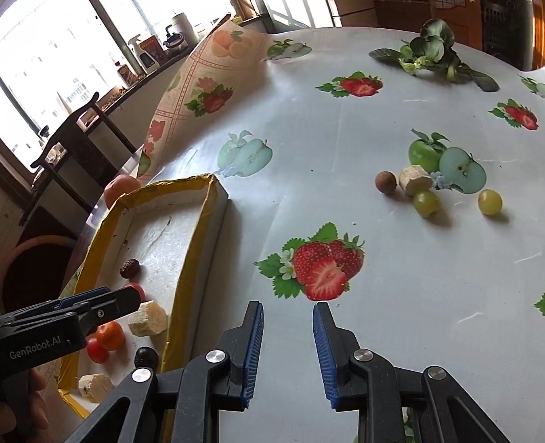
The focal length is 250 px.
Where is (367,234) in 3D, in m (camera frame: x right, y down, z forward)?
(0.084, 0.010, 0.209)

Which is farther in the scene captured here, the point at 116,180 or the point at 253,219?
the point at 116,180

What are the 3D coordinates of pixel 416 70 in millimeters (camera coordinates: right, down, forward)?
(225, -251, 297)

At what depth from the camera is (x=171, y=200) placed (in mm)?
322

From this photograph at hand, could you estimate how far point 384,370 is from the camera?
2.44 inches

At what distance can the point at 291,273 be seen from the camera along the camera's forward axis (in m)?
0.212

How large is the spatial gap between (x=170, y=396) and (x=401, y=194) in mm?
239

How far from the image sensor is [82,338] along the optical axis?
0.088 m

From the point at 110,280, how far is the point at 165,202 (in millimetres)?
139

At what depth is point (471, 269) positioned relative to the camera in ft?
0.495

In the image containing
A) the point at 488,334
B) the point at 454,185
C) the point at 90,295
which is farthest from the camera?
the point at 454,185

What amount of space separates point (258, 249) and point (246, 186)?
9.4 centimetres

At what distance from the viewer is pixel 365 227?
21.3cm

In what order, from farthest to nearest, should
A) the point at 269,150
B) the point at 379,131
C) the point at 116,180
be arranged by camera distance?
the point at 116,180, the point at 269,150, the point at 379,131

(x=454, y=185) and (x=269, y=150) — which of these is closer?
(x=454, y=185)

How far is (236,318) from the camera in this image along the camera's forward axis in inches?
8.01

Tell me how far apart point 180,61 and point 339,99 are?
4.172 feet

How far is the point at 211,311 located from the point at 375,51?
47.1 centimetres

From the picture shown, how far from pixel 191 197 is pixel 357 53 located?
366 mm

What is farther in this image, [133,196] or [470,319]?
[133,196]

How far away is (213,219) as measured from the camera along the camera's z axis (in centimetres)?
25.7

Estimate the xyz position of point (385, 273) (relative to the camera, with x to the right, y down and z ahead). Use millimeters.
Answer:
(91, 40, 182)

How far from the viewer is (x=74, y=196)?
0.909 metres
